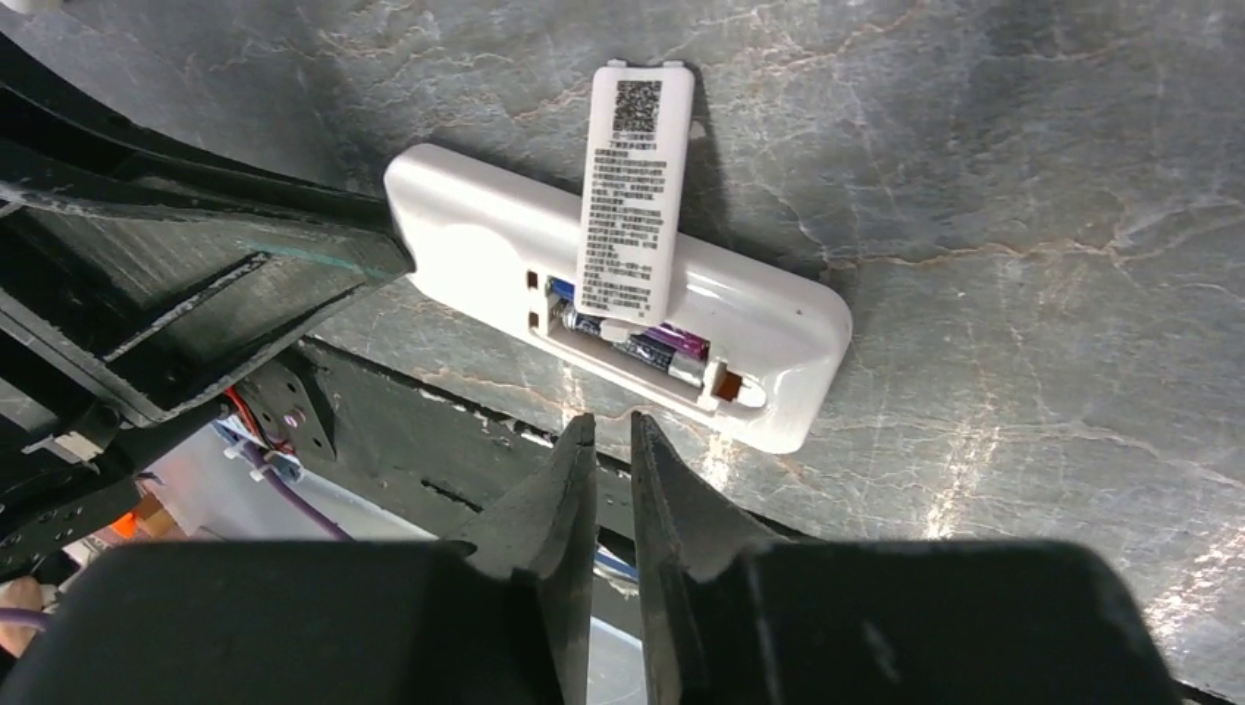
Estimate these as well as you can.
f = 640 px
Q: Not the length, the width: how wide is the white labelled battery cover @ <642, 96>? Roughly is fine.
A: 22 mm.
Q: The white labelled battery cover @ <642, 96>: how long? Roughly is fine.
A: 54 mm.
